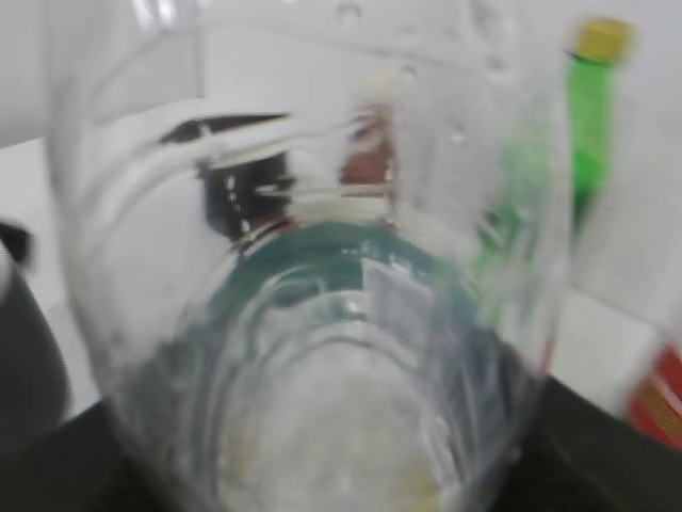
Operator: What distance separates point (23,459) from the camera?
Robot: 65 mm
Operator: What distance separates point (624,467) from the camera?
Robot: 62 mm
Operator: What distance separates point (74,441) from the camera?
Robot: 70 mm
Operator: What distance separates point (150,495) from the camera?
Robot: 65 mm
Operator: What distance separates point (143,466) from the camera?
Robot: 65 mm
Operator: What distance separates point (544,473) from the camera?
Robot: 63 mm
